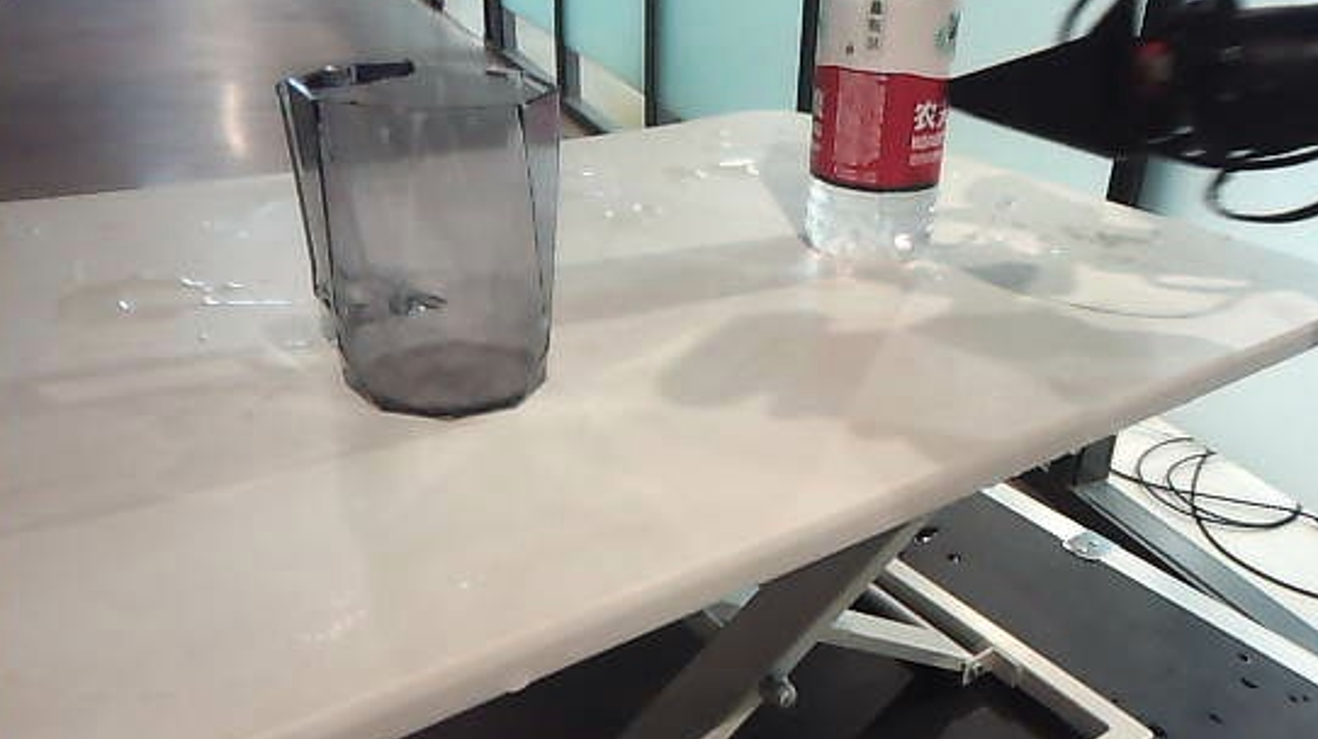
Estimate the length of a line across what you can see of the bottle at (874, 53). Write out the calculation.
Real size ≈ 6.2 cm
Edges: (818, 50), (952, 58)
Size in pixels = √((952 - 818)² + (58 - 50)²) = 134 px
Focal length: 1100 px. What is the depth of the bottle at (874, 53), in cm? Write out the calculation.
Distance = focal length × real size / size in pixels = 1100 × 6.2 / 134 = 50.9 cm
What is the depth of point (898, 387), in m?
0.419
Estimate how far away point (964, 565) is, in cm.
87.8
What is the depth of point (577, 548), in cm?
31.2
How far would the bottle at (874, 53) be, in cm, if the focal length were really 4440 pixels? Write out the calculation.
Distance = focal length × real size / size in pixels = 4440 × 6.2 / 134 = 205.4 cm
